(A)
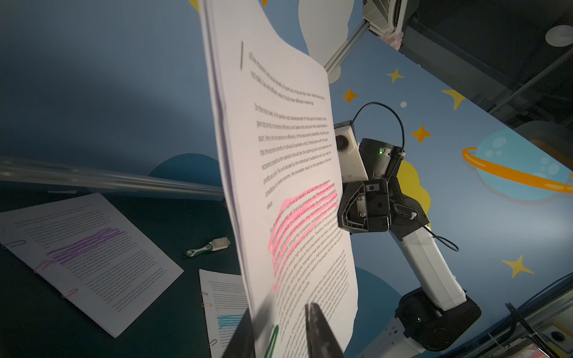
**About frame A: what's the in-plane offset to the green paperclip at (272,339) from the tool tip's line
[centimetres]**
Left by 0.5 centimeters, down by 1.8 centimeters

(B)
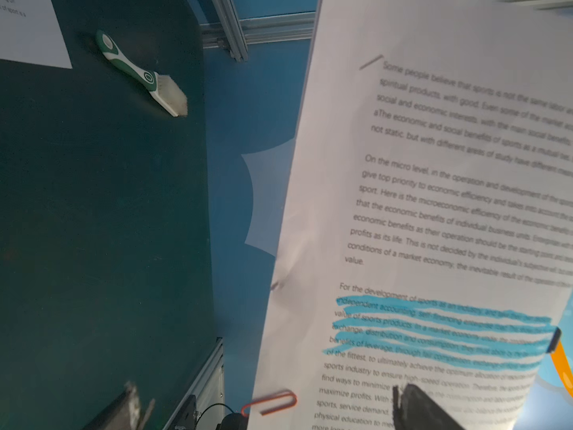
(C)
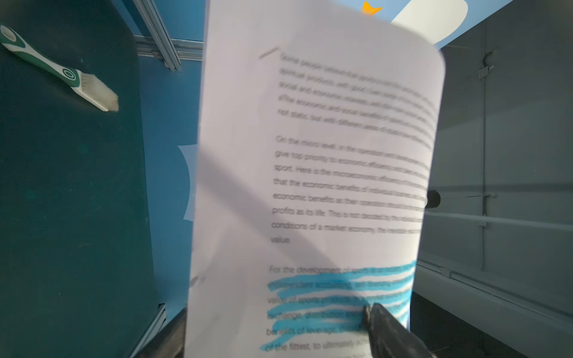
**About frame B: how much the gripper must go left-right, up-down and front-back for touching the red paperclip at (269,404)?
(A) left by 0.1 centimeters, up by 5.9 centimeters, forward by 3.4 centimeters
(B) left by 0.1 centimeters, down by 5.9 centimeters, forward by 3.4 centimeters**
B

